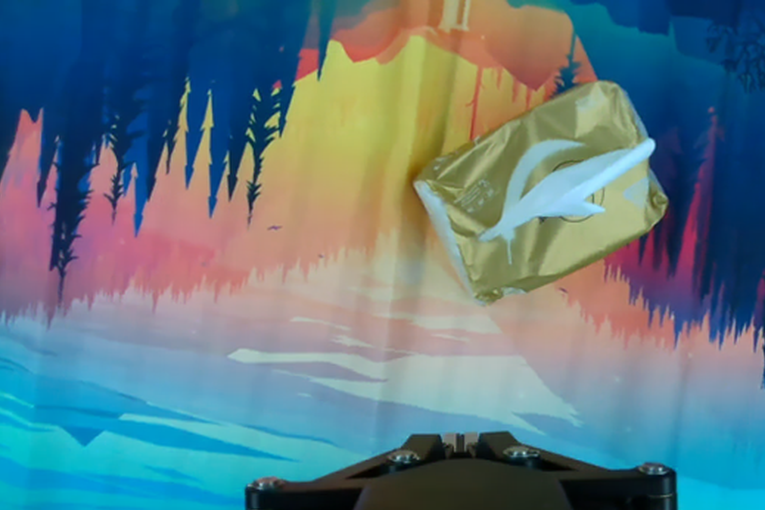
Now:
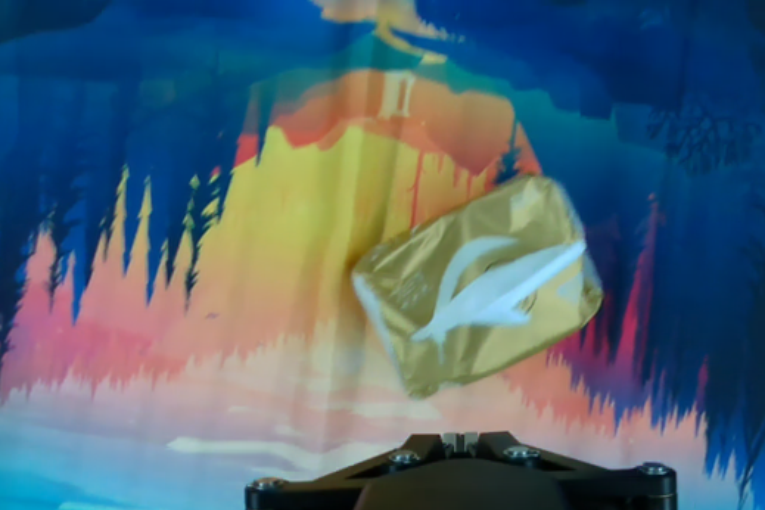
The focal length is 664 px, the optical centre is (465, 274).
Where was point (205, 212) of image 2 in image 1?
[267, 126]
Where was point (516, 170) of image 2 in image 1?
[575, 84]
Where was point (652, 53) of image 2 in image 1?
out of view
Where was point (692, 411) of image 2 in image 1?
[750, 326]
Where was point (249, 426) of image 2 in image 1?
[310, 339]
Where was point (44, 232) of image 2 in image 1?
[107, 143]
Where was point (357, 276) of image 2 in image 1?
[421, 184]
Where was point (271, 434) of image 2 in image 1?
[332, 346]
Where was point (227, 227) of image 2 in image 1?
[289, 140]
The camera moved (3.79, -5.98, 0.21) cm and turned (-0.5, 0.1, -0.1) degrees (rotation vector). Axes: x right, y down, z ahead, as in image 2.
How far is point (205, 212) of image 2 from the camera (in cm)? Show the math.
Same point in image 1: (267, 126)
Lens distortion: small
With the camera's turn undone = (267, 126) rotated by (0.5, -0.1, 0.1) degrees = (266, 119)
Shift in y = 119 - 212 = -93 px
Pixels from centre = 119 - 274 = -155 px
Depth = (focal length · move down - pixels from centre · move ahead) / shift = (664 · (-5.98) - (-155) · 0.21) / (-93) = (-3970.72 - (-32.55)) / (-93) = -3938.17 / (-93) = 42.3 cm
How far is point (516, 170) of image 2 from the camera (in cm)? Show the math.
Same point in image 1: (575, 84)
Lens distortion: small
With the camera's turn undone = (575, 84) rotated by (0.5, -0.1, 0.1) degrees = (574, 78)
Shift in y = 78 - 170 = -92 px
Pixels from centre = 78 - 274 = -196 px
Depth = (focal length · move down - pixels from centre · move ahead) / shift = (664 · (-5.98) - (-196) · 0.21) / (-92) = (-3970.72 - (-41.16)) / (-92) = -3929.56 / (-92) = 42.7 cm
